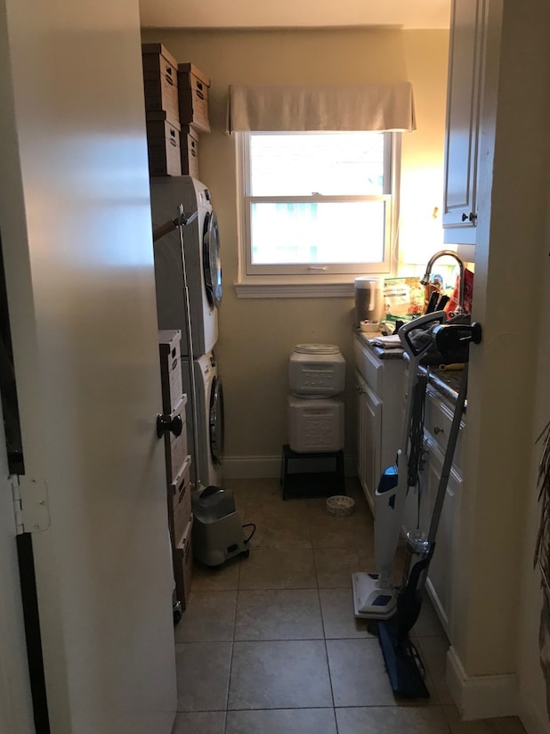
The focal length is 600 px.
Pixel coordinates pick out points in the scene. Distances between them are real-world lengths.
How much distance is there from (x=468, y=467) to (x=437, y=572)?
1.95 feet

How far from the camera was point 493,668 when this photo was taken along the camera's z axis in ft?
5.92

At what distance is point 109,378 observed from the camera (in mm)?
1190

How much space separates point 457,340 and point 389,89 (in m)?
2.06

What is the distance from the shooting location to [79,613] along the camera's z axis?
1019 millimetres

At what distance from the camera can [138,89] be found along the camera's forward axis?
1424 millimetres

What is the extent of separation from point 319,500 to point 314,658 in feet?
4.33

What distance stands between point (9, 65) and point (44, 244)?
23 cm

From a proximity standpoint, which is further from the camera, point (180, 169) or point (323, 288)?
point (323, 288)

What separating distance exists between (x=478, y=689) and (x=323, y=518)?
1404 mm

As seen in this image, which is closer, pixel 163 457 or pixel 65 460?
pixel 65 460

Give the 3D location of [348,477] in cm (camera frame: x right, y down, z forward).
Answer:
(45, 68, 368)

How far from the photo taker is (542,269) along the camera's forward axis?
63.1 inches

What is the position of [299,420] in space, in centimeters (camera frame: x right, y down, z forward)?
(13, 29, 330)

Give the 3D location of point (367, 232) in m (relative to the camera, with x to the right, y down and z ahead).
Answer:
(0.55, -0.80, 3.56)

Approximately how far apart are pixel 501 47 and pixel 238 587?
2134mm

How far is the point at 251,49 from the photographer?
3.27 metres

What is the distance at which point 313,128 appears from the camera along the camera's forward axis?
10.7 ft

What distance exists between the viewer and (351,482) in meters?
3.62

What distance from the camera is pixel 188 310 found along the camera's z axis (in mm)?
2720

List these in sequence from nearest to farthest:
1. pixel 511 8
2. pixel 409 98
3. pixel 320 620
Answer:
1. pixel 511 8
2. pixel 320 620
3. pixel 409 98

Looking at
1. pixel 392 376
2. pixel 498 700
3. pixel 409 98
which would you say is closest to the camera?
pixel 498 700

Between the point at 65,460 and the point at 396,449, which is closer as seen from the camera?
the point at 65,460
